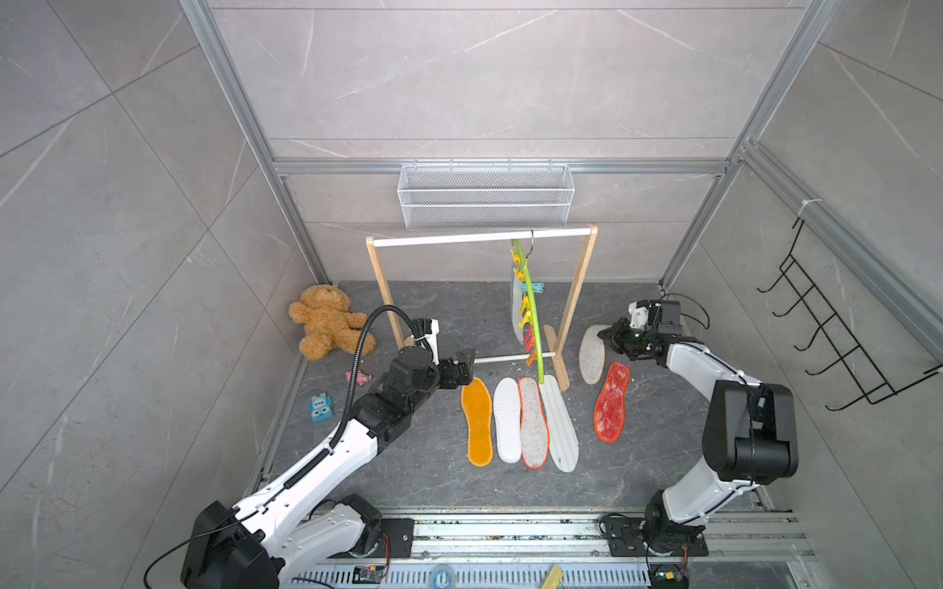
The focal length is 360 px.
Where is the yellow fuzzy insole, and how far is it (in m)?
(477, 407), 0.942 m
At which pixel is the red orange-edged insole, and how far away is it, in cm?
(610, 405), 94.6 cm
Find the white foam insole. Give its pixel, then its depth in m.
(509, 423), 0.906 m
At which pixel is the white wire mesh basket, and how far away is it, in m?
(442, 203), 0.951 m
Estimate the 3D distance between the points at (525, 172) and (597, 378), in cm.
56.2
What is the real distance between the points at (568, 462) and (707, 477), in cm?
35.5
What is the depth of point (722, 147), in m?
0.922
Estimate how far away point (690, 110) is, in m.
0.844
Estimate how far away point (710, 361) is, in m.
0.592
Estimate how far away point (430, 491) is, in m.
0.815
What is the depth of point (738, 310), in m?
0.941
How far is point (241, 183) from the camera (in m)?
0.847
